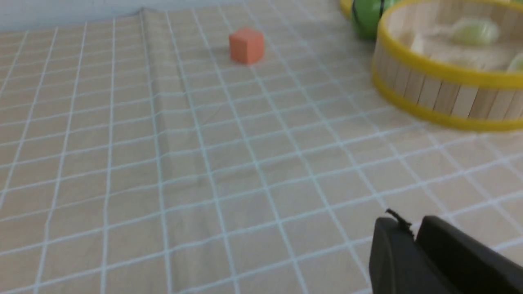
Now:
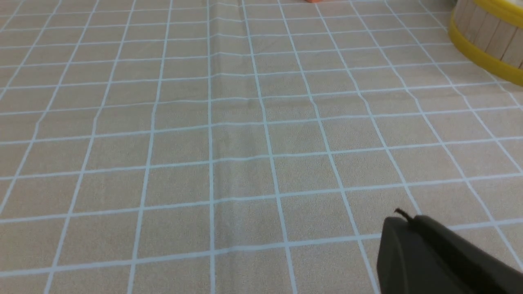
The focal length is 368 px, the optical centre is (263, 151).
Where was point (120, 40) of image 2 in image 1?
[65, 130]
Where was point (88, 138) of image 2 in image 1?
[41, 245]
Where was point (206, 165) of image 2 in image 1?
[162, 256]
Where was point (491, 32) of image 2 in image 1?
[406, 81]
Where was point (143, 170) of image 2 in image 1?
[99, 272]
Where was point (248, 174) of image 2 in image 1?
[204, 258]
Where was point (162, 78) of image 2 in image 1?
[110, 167]
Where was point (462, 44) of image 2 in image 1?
[384, 91]
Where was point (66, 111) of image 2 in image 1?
[17, 219]
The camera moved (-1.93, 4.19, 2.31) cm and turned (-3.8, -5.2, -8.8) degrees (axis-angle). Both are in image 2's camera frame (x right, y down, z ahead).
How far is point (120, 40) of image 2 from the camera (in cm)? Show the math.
Same point in image 1: (65, 130)
Lens distortion: small
With the camera's turn undone = (65, 130) rotated by (3.8, 5.2, 8.8) degrees = (112, 80)
Disparity in y = 80 - 40 = 40 px
Pixels from centre = 80 - 151 = -71 px
Depth = (focal length * move down - pixels from centre * move ahead) / disparity = (368 * 4.19 - (-71) * 2.31) / 40 = (1541.92 - (-164.01)) / 40 = 1705.93 / 40 = 42.6 cm
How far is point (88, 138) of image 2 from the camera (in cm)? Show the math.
Same point in image 1: (41, 245)
Lens distortion: small
With the camera's turn undone = (41, 245) rotated by (3.8, 5.2, 8.8) degrees = (77, 185)
Disparity in y = 185 - 138 = 47 px
Pixels from centre = 185 - 151 = 34 px
Depth = (focal length * move down - pixels from centre * move ahead) / disparity = (368 * 4.19 - 34 * 2.31) / 47 = (1541.92 - 78.54) / 47 = 1463.38 / 47 = 31.1 cm
